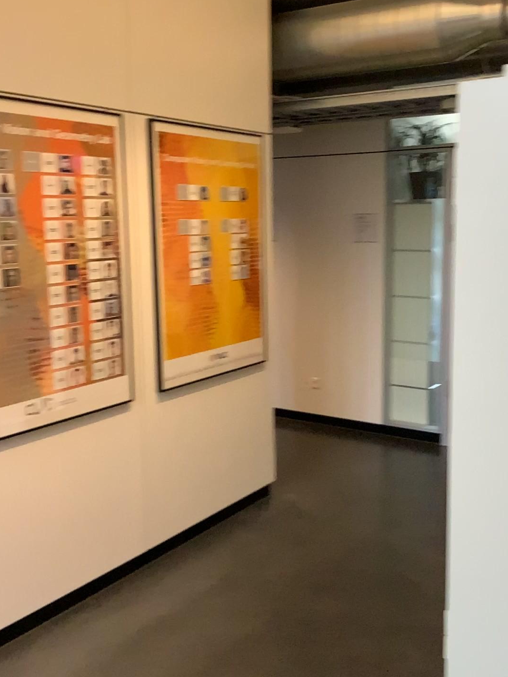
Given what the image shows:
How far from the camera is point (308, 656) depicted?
9.66 feet

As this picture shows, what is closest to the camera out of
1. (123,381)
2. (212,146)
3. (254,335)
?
(123,381)

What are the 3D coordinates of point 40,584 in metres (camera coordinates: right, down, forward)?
(-0.88, 1.02, 3.23)

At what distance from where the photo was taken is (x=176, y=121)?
12.0 feet

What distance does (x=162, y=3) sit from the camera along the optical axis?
3529 mm

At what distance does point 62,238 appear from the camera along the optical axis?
315 centimetres

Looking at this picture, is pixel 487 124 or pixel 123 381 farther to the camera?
pixel 123 381

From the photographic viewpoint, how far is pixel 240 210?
423 centimetres

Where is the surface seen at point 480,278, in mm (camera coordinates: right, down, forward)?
(359, -96, 1193)

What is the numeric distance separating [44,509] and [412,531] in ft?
6.34

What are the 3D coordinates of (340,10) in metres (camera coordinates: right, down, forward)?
(0.49, -1.84, 4.20)

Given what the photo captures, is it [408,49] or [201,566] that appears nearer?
[201,566]

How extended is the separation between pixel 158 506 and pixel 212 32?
7.94 ft

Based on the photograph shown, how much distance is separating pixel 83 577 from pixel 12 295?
4.32 feet

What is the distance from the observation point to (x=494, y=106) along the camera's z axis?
115 centimetres

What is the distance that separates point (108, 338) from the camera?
3437mm

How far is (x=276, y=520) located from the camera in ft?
14.0

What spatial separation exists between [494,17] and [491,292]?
316 centimetres

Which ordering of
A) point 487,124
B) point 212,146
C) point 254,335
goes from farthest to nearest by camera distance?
point 254,335, point 212,146, point 487,124

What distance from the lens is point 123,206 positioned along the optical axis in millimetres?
3408

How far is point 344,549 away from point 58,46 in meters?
2.69

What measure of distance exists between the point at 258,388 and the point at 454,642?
3.21m

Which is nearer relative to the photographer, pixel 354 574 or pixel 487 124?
pixel 487 124
